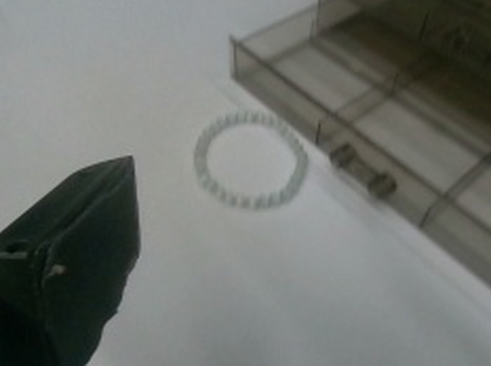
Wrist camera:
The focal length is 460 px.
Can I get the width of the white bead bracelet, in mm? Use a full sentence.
The width of the white bead bracelet is 60 millimetres.
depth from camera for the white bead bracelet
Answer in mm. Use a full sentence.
The depth at the white bead bracelet is 263 millimetres.
